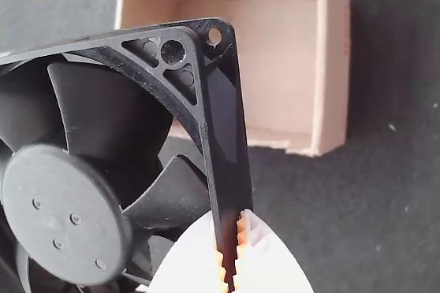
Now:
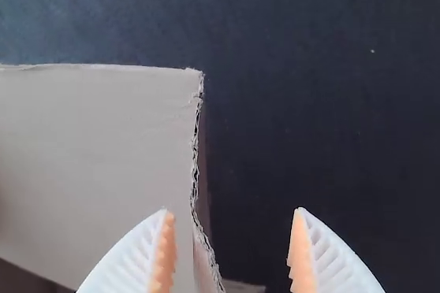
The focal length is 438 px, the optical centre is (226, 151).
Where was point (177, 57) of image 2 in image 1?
out of view
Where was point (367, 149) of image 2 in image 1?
out of view
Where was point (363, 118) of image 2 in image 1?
out of view
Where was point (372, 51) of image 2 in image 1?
out of view
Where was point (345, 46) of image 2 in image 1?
out of view
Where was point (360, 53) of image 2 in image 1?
out of view
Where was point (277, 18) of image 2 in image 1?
out of view
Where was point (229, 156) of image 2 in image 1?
out of view
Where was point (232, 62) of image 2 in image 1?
out of view
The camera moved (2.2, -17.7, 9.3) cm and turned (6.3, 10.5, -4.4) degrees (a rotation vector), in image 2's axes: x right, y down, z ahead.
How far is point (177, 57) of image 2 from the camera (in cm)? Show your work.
In image 1: out of view, so can't triangulate
Depth by eye ≈ 29.9 cm
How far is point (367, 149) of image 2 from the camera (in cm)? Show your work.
In image 1: out of view, so can't triangulate
Depth by eye ≈ 26.1 cm
